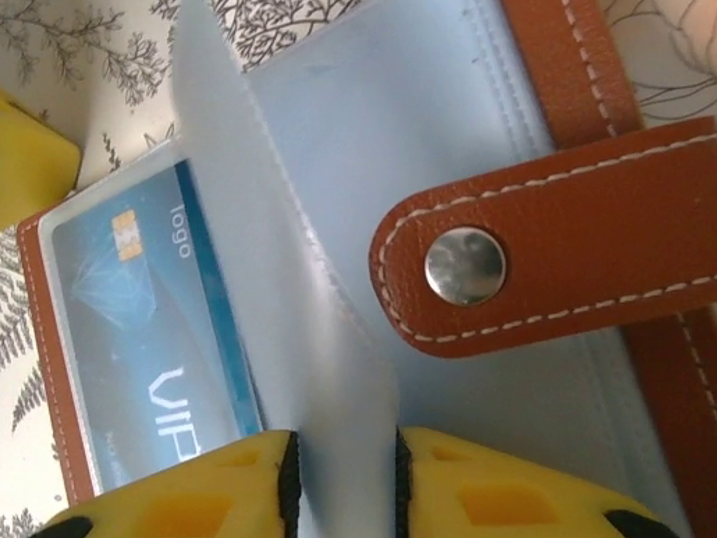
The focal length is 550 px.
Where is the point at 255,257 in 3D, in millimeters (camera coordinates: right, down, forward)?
(-20, -2, 106)

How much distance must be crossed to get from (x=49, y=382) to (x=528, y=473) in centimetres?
13.1

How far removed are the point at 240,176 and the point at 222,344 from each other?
0.04m

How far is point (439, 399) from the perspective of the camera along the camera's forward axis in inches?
3.61

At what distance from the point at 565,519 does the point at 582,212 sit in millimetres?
38

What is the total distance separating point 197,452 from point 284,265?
50 mm

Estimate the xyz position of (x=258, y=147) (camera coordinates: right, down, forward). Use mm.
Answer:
(-19, -23, 101)

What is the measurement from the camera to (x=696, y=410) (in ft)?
0.27

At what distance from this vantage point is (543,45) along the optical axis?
8.1cm

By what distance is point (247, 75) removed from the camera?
10.1 centimetres

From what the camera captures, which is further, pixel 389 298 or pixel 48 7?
pixel 48 7

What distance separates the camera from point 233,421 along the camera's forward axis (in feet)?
0.37

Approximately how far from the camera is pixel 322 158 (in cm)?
9.5

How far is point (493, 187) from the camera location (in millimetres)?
73

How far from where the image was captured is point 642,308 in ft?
0.23

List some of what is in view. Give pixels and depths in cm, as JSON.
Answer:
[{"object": "blue credit card", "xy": [153, 331], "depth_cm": 12.4}, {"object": "translucent pocket leaf", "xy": [306, 275], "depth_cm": 9.8}]

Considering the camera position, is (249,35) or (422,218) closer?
(422,218)

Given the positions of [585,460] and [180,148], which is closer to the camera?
[585,460]
